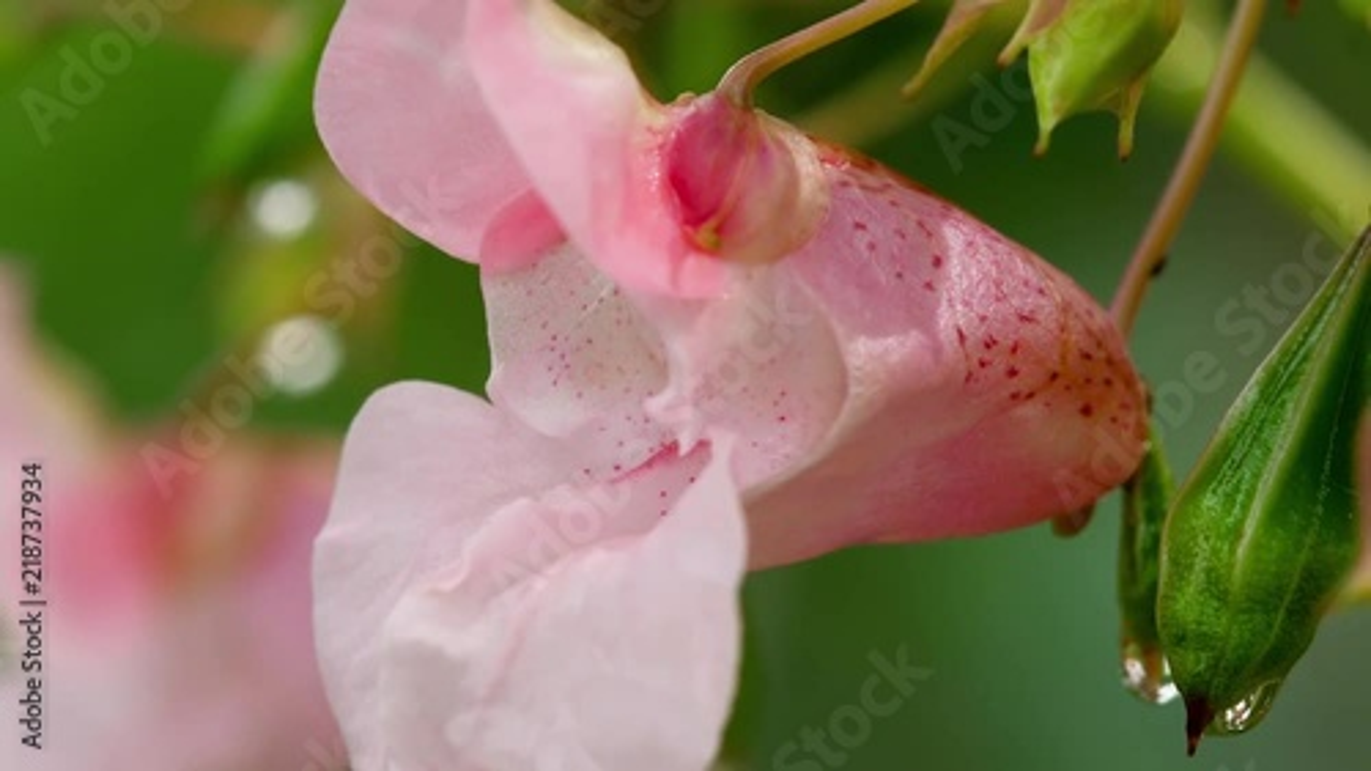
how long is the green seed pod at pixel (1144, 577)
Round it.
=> It measures roughly 1 cm.
